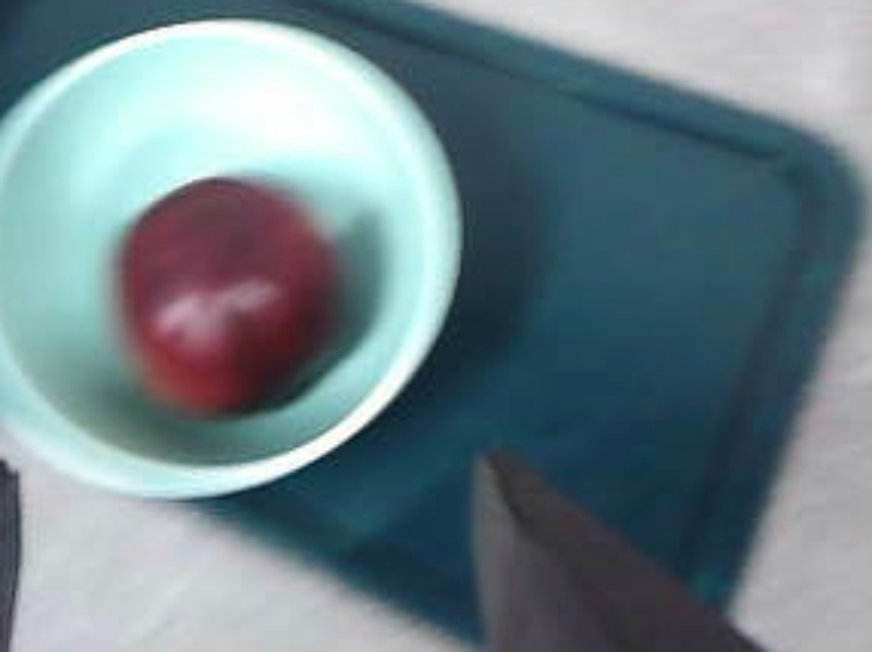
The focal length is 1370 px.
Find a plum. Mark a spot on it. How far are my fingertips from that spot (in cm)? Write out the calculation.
Where the fingertips would meet: at (251, 502), depth ≈ 12.3 cm
Plum: at (227, 266), depth ≈ 32.7 cm
Ahead = object depth - fingertip depth = 32.7 - 12.3 = 20.4 cm
Right of the fingertips ≈ -0.4 cm
Down from the fingertips ≈ -0.7 cm
Straight-line distance = √(ahead² + right² + down²) = √(20.4² + (-0.4)² + (-0.7)²) = 20.4 cm
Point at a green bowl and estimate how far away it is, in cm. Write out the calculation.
Position in the image: (227, 99)
Edge pixels: (201, 22), (201, 495)
Apparent size = 495 - 22 = 473 px
Real size ≈ 12.3 cm
Depth = focal length · real size / apparent size = 1370 · 12.3 / 473 = 35.6 cm
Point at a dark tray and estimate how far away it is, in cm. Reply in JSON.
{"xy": [660, 236], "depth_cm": 36.9}
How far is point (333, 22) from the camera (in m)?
0.41
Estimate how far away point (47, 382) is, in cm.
34.0
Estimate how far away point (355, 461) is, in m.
0.36
